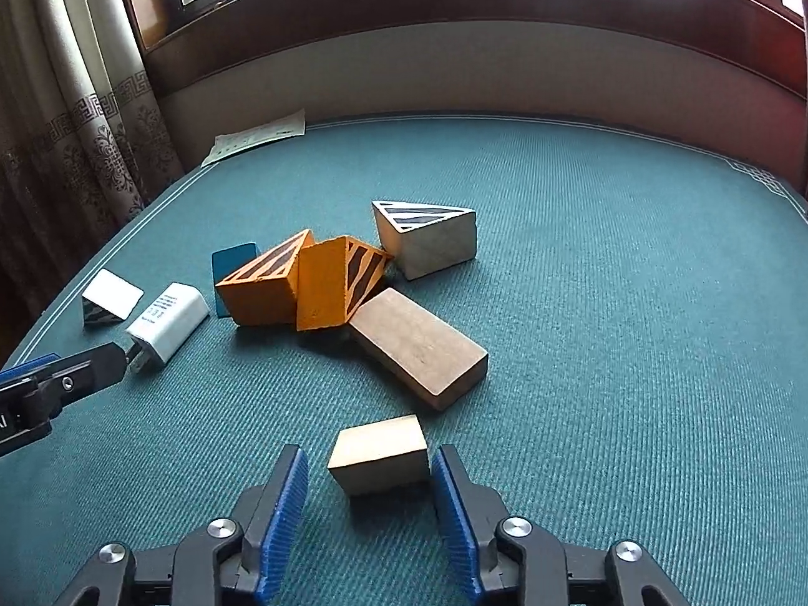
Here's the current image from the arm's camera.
Input: Is it correct to say that the grey striped wedge sits farther from the camera than the small wooden block @ (x=380, y=455)?
Output: yes
Input: Suppose one were moved onto the camera's line of sight to the other, both keeping their distances. Which of the grey striped wedge or the small wooden block @ (x=380, y=455) would be blocked?
Output: the grey striped wedge
Input: If the image were displayed upside down on a monitor, which of the grey striped wedge or the small wooden block @ (x=380, y=455) would a viewer see further down the screen?
Output: the grey striped wedge
